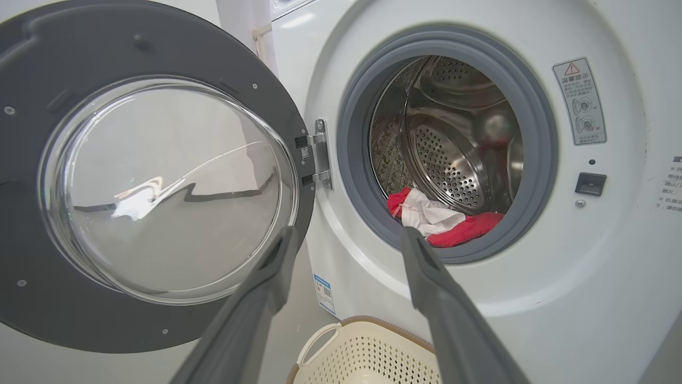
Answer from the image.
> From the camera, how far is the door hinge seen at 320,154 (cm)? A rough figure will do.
50 cm
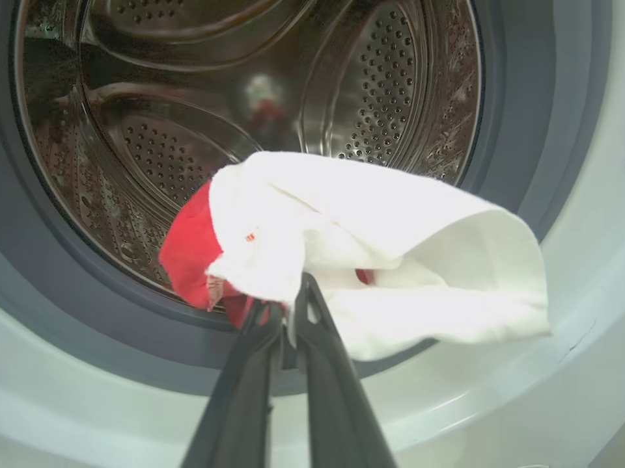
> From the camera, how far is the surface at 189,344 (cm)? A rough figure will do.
22 cm
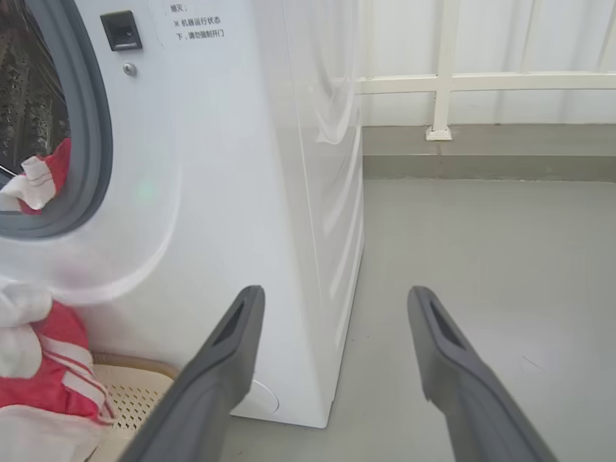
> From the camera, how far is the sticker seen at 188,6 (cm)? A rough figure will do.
19 cm
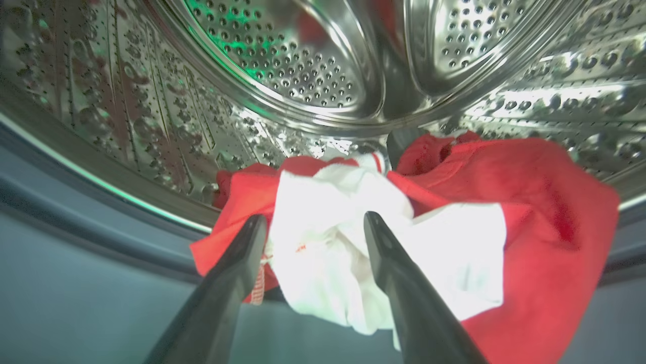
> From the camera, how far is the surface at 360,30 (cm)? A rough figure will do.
29 cm
